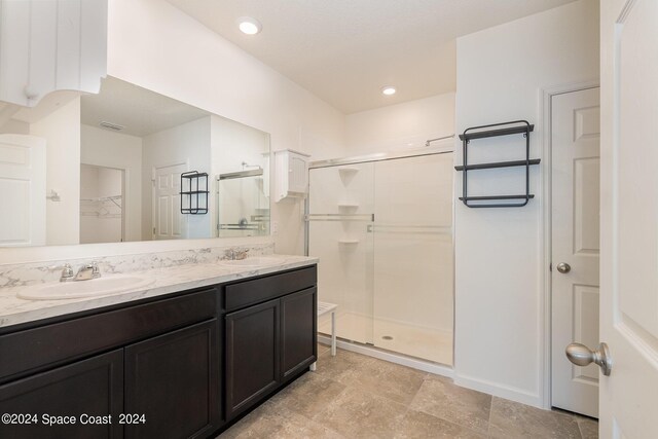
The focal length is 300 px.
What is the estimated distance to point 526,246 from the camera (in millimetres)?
1997

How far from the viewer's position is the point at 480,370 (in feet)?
7.02

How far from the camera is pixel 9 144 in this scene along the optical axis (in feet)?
4.41

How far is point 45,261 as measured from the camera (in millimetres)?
1441

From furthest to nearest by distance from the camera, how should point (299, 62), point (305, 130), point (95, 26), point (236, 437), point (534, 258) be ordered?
point (305, 130), point (299, 62), point (534, 258), point (236, 437), point (95, 26)

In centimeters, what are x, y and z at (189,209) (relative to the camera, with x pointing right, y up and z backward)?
(-97, 7, -207)

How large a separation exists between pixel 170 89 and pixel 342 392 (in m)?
2.37

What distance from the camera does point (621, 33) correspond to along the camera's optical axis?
61cm

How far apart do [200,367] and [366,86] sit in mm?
2868

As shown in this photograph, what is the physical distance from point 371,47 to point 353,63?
0.88ft

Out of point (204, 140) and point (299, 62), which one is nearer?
point (204, 140)

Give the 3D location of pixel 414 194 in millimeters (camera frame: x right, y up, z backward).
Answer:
(860, 247, -2965)

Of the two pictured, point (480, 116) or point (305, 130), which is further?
point (305, 130)

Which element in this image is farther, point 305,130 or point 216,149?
point 305,130

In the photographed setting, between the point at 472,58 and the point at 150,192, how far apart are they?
2460mm

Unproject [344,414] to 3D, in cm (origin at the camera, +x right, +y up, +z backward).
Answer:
(10, -122, -185)

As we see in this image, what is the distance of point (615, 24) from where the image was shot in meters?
0.63

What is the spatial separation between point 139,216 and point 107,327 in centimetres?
89

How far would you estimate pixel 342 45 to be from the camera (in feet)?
7.79

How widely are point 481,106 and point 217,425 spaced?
2621 mm

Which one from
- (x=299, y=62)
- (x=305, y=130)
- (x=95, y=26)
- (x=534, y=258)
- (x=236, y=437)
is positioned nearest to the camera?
(x=95, y=26)

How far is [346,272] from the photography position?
3.33m

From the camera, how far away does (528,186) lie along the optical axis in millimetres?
1955
